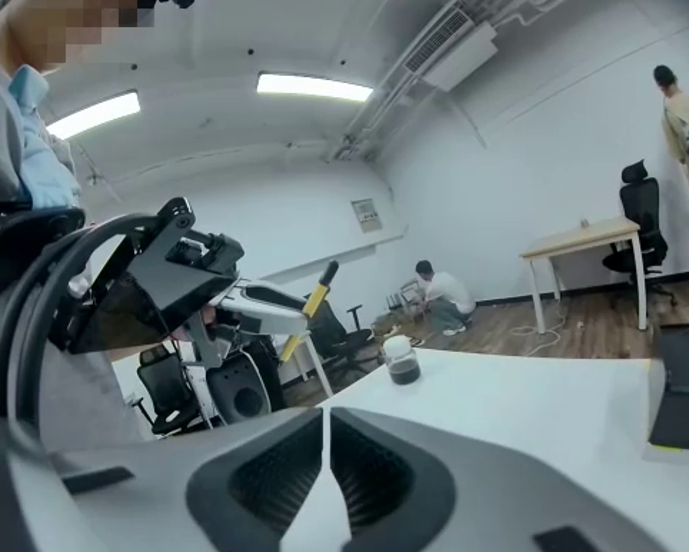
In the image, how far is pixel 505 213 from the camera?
2.319 m

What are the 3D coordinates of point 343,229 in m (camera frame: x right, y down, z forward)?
(-0.006, -0.675, 3.142)

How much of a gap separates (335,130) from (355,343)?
114.04 inches

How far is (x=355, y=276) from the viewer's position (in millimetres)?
3097

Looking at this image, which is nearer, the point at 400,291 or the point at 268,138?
the point at 268,138

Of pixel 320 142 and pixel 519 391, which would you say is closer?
pixel 519 391

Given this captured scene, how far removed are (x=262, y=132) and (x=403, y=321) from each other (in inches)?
122.09

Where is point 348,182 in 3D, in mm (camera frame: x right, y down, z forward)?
(70, -1490, 3365)

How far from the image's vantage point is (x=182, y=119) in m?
1.641

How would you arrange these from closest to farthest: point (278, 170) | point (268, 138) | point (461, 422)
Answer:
point (461, 422), point (268, 138), point (278, 170)

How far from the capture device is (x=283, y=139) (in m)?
2.484

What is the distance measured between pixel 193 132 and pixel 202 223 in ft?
3.448

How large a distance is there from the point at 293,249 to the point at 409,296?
69.11 inches

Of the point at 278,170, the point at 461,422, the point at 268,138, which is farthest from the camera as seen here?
the point at 278,170

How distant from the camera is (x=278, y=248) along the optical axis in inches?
103.92

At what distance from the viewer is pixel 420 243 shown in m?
3.477

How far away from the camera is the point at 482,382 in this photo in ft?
1.178

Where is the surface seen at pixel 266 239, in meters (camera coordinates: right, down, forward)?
(-0.959, -0.467, 2.590)

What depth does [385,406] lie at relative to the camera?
1.326 feet

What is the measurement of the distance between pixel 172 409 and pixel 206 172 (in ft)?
9.067

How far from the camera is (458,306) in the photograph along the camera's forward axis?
2295 mm

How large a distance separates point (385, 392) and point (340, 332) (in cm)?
199.5
